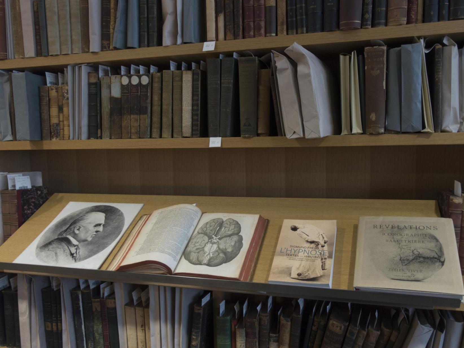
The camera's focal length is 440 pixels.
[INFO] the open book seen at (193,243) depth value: 1.15 meters.
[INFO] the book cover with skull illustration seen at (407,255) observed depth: 1.01 meters.
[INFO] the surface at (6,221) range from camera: 1.34 meters.
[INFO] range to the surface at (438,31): 1.03 meters.
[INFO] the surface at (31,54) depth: 1.30 meters.
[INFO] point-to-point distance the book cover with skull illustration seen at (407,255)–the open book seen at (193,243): 0.53 meters.
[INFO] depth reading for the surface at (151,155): 1.49 meters.
